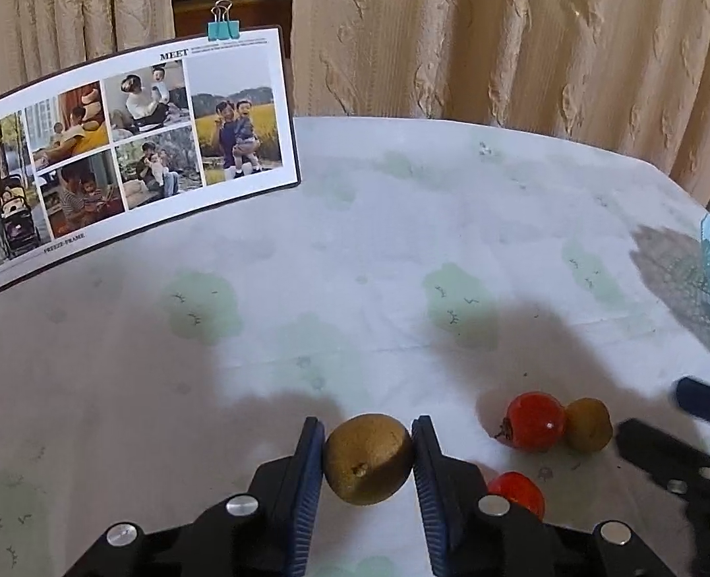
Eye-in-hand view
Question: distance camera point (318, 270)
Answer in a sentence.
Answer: The camera is separated from point (318, 270) by 25.5 cm.

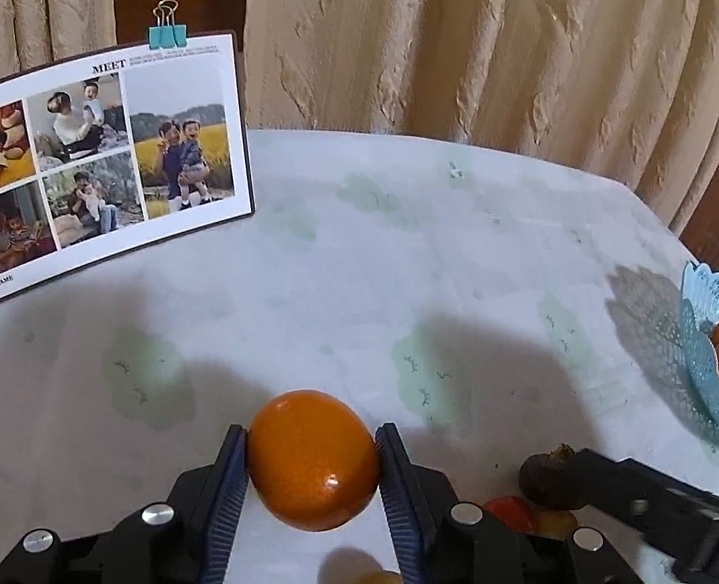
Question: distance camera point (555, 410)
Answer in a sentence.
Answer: The camera is separated from point (555, 410) by 22.5 cm.

